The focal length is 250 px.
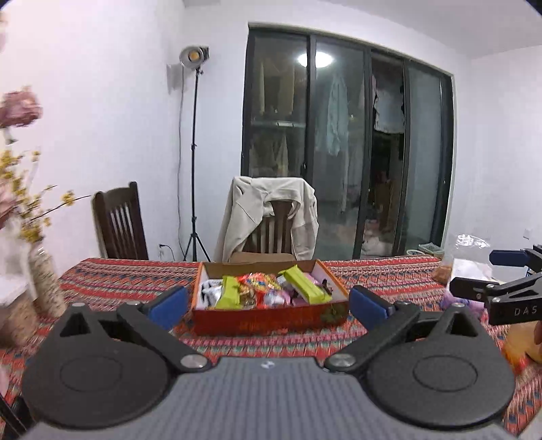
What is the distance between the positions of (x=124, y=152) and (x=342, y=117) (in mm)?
1966

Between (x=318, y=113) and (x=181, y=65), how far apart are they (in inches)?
51.53

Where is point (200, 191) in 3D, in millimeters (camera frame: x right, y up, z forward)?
(-544, 271, 1934)

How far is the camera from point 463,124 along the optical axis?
6.801 ft

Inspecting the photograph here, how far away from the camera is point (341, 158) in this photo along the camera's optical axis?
2.414 metres

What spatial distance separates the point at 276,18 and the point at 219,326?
239.0 cm

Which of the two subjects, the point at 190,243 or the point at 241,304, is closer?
the point at 241,304

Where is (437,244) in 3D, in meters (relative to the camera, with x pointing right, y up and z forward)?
(1.993, -0.226, 2.515)

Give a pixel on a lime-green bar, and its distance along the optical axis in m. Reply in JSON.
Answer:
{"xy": [306, 283], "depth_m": 0.589}

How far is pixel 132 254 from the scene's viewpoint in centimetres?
111.9

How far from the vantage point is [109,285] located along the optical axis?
23.91 inches

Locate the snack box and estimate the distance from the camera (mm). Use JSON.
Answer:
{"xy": [271, 318], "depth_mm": 478}

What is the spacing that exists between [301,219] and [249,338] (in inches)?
42.11

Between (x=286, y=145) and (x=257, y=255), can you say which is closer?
(x=257, y=255)

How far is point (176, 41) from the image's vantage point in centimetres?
154.7

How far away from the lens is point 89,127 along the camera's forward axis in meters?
0.734

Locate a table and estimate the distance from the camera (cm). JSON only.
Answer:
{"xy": [128, 276], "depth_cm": 67.8}

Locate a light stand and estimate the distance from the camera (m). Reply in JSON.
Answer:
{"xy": [193, 149], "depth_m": 1.802}

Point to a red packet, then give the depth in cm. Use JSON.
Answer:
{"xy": [259, 282], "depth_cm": 57.9}

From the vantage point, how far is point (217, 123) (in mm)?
1859

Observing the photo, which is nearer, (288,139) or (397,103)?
(288,139)

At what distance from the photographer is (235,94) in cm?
184.4

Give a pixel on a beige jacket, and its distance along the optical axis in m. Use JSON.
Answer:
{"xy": [269, 211], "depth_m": 1.469}
